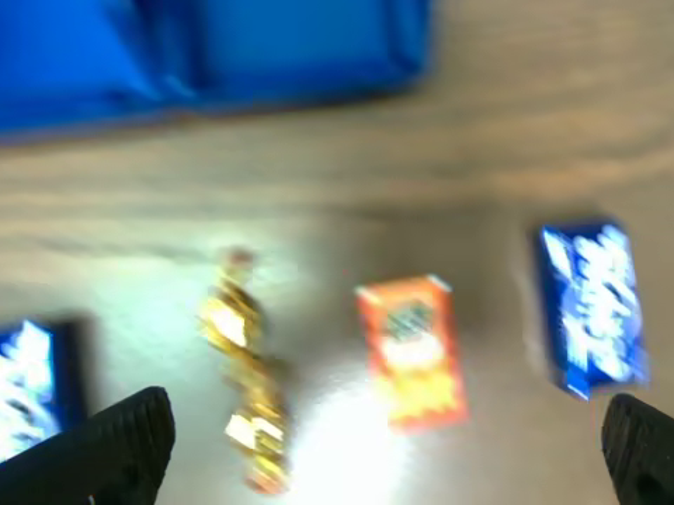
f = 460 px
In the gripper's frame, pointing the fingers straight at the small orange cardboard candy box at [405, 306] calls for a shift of 0.01 metres right and 0.04 metres down.
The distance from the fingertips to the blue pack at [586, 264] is 0.15 metres.
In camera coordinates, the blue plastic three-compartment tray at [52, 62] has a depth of 0.20 metres.
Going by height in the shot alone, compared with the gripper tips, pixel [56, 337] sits higher.
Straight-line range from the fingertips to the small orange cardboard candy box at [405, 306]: 0.11 metres.
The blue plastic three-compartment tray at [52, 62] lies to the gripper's left.
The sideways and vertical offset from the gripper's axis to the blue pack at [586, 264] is 0.09 metres right and 0.02 metres down.
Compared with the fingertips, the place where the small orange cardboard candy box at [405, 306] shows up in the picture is higher.
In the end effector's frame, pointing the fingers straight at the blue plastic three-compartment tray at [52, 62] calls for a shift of 0.15 metres left and 0.06 metres up.
